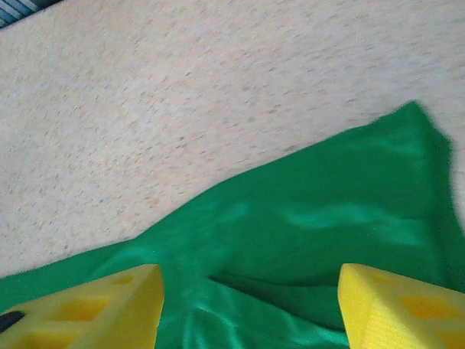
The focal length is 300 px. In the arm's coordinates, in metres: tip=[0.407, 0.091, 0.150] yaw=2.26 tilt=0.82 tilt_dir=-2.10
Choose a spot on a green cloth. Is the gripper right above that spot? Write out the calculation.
Green cloth: at (250, 255)
Where the gripper would land: (311, 268)
Offset right in the picture ≈ -0.043 m
Offset up in the picture ≈ 0.009 m
Picture right, in the arm's axes = (cos(yaw), sin(yaw)) = (cos(2.26), sin(2.26)) = (-0.636, 0.772)
Picture up, in the arm's axes = (-sin(yaw), cos(yaw)) = (-0.772, -0.636)
Move = offset right * picture right + offset up * picture up = -0.043 * (-0.636, 0.772) + 0.009 * (-0.772, -0.636) = (0.020, -0.039) m
Target = tip + move = (0.407, 0.091) + (0.020, -0.039) = (0.427, 0.052) m
Length of the move = sqrt(0.020^2 + (-0.039)^2) = 0.044 m
Lined up (within 0.02 m)? 0.044 >= 0.02, so no
